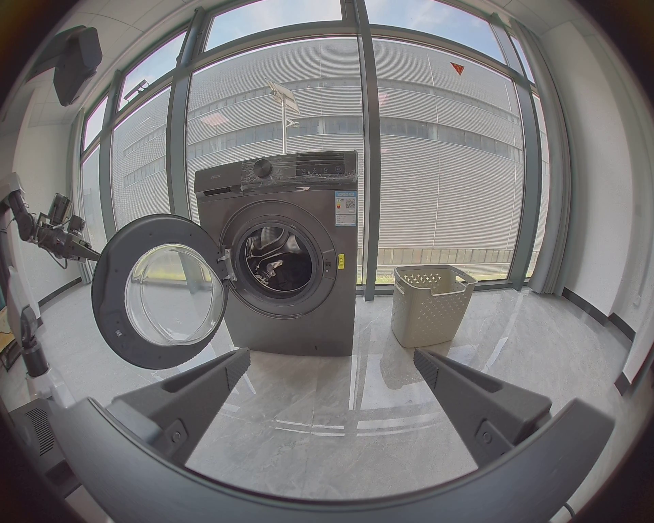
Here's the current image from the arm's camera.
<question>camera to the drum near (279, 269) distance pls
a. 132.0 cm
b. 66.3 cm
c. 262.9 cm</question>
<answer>b. 66.3 cm</answer>
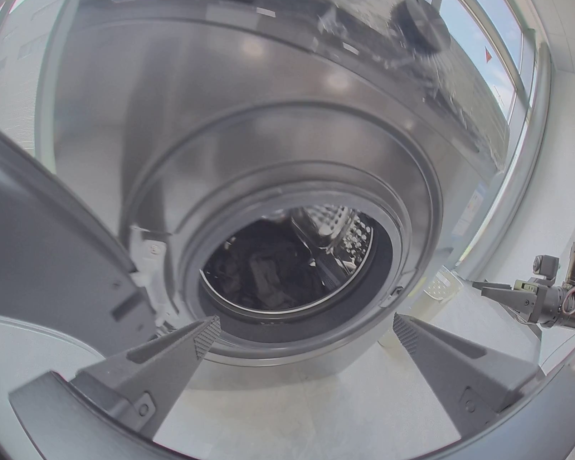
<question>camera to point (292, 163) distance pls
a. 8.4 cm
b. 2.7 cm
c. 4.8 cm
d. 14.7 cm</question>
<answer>d. 14.7 cm</answer>
